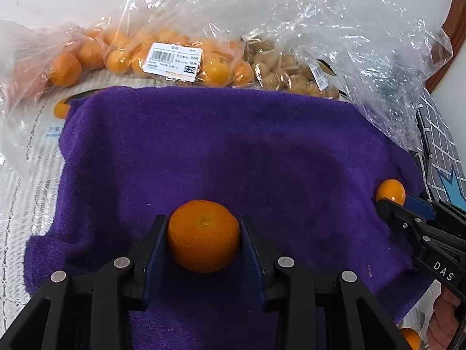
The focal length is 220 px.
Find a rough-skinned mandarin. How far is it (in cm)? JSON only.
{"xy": [203, 237], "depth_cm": 10.0}
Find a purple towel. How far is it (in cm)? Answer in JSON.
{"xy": [224, 150], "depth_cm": 17.3}
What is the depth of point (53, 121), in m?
0.170
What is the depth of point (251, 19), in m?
0.219
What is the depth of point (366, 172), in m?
0.180
